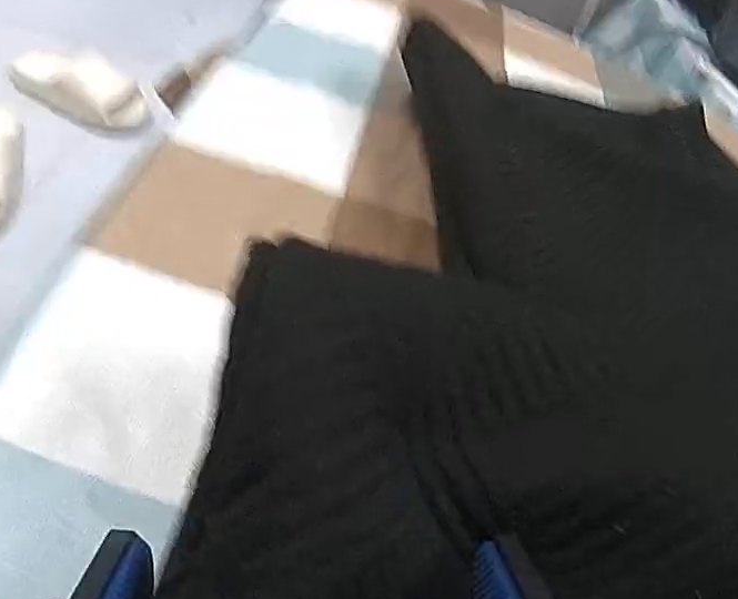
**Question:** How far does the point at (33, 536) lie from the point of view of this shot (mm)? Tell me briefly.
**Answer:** Close to 126 mm.

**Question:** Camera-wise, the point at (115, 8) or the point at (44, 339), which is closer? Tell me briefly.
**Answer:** The point at (44, 339) sits closer.

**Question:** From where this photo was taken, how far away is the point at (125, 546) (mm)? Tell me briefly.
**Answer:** About 101 mm from the camera.

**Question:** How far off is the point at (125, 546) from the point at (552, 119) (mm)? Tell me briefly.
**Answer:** My estimate is 266 mm.

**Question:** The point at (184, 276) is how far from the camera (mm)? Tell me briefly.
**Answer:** Estimated at 186 mm.

